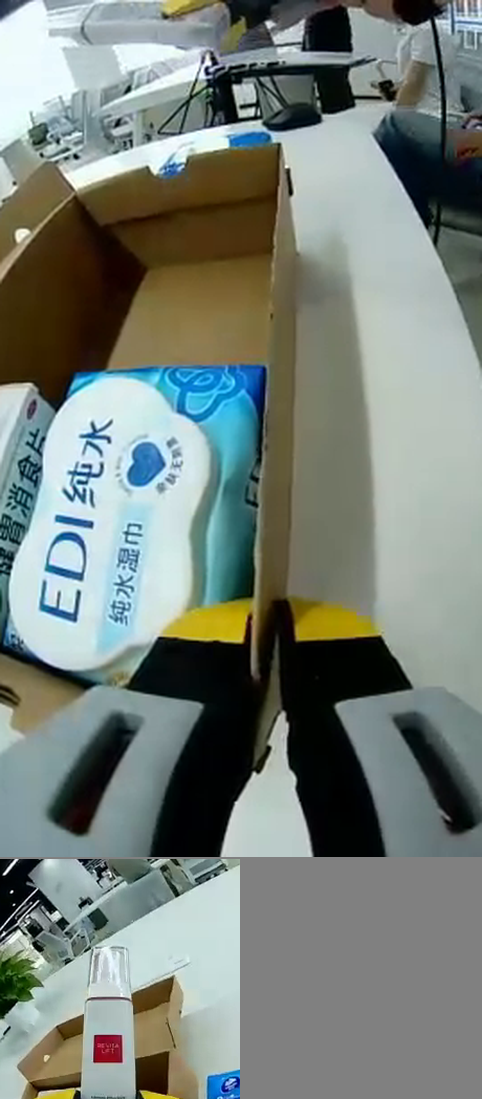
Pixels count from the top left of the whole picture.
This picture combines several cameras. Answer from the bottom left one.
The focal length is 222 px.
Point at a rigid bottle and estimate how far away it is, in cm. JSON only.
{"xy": [108, 1052], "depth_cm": 11.0}
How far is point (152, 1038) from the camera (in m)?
0.289
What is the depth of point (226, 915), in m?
0.541
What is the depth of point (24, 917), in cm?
578.0
